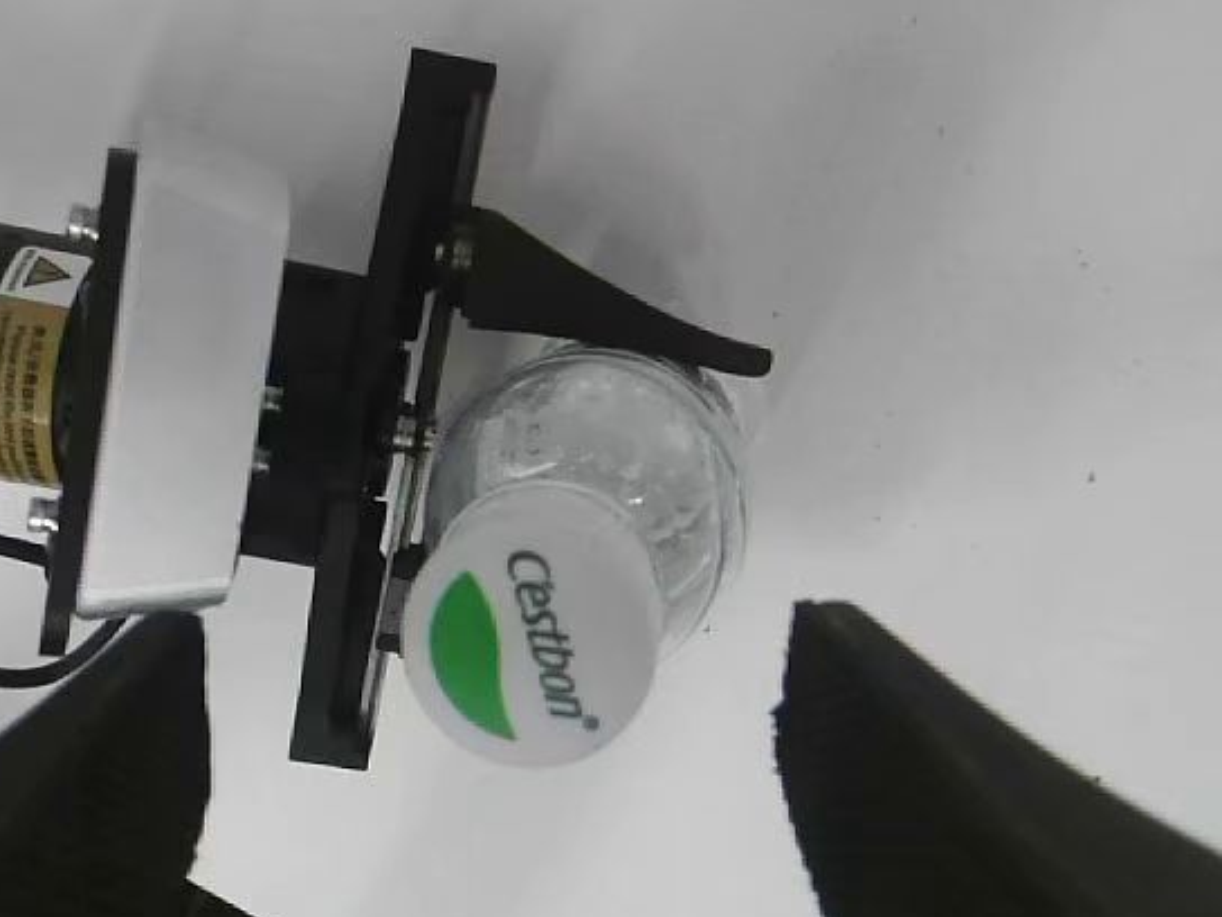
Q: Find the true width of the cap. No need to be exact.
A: 30 millimeters
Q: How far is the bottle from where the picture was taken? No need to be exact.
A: 132 millimeters
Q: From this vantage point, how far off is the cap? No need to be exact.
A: 128 millimeters
